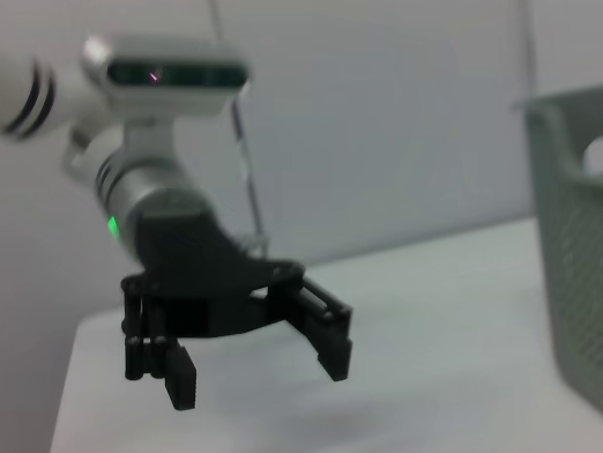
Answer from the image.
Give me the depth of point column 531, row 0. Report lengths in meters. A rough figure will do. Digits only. 0.84
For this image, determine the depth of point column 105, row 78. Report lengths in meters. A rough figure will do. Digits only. 0.41
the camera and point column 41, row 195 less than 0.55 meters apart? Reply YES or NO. NO.
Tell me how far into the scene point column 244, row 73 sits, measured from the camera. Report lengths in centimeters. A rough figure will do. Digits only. 45
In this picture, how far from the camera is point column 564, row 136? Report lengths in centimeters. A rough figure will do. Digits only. 40
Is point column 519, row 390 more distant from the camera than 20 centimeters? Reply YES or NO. YES.
